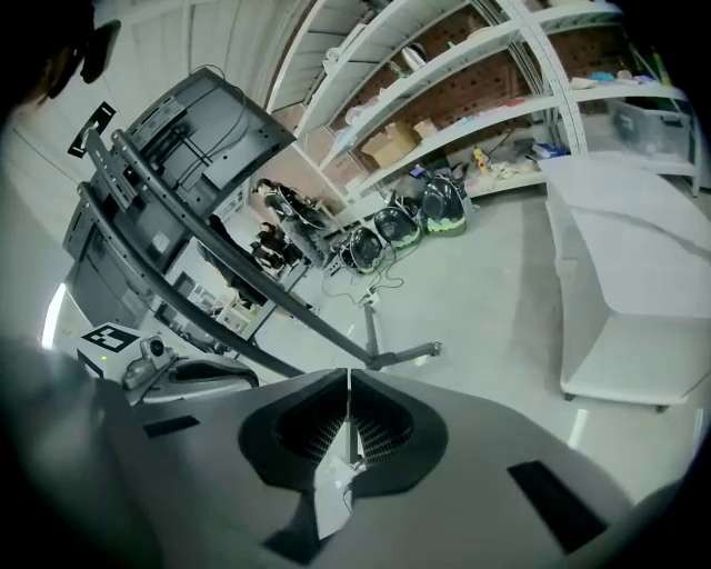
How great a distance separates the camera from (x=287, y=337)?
1.90 m

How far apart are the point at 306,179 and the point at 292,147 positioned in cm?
62.4

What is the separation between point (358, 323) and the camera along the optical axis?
1.21m

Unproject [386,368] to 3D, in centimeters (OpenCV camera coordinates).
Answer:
(17.8, 41.8, 81.6)

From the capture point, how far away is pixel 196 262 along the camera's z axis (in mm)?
3933

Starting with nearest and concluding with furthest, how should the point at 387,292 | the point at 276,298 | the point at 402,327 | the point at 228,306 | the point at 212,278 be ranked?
1. the point at 276,298
2. the point at 402,327
3. the point at 387,292
4. the point at 228,306
5. the point at 212,278

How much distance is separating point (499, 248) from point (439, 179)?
23.28 inches

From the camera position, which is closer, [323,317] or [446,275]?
[446,275]

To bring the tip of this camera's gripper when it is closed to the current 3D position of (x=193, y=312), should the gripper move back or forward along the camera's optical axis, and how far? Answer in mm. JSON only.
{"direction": "forward", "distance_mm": 278}

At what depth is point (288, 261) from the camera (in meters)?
3.06

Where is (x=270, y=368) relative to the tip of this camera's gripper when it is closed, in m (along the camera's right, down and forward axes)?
(-0.270, 0.225, 0.411)

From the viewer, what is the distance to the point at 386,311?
43.32 inches

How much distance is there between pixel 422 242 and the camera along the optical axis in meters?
1.32

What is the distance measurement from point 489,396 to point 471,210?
1.16 metres

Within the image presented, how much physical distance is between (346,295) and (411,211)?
952mm

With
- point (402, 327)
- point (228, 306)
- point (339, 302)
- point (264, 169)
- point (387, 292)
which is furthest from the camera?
point (264, 169)

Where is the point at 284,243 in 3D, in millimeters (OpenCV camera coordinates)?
(-1169, -766, 2818)

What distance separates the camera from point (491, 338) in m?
0.56

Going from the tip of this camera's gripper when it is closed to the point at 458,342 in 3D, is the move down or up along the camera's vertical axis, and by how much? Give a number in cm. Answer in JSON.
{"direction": "down", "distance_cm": 19.1}

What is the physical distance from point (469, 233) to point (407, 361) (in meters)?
0.95

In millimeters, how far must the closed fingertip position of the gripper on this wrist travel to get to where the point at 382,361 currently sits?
689

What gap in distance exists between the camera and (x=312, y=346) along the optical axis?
1420mm

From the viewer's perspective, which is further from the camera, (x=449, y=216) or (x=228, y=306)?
(x=228, y=306)

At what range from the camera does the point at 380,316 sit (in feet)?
3.64

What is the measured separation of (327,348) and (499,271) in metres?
1.23

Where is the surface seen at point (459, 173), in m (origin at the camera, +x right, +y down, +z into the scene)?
(0.957, -1.008, 1.188)
